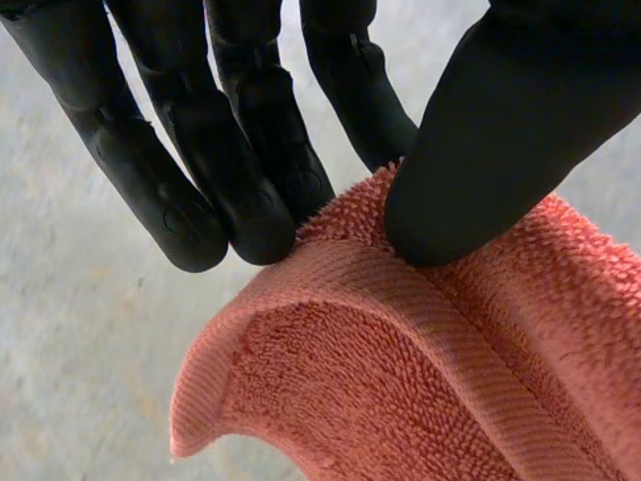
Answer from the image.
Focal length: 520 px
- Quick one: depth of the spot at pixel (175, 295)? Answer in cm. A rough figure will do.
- 67 cm
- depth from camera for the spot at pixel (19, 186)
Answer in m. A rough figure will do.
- 0.68 m
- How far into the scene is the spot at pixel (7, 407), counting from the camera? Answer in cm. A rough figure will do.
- 61 cm
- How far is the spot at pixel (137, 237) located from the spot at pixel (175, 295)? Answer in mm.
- 94 mm
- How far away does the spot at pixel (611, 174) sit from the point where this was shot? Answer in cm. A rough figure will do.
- 84 cm
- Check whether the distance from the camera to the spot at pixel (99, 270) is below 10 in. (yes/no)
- No
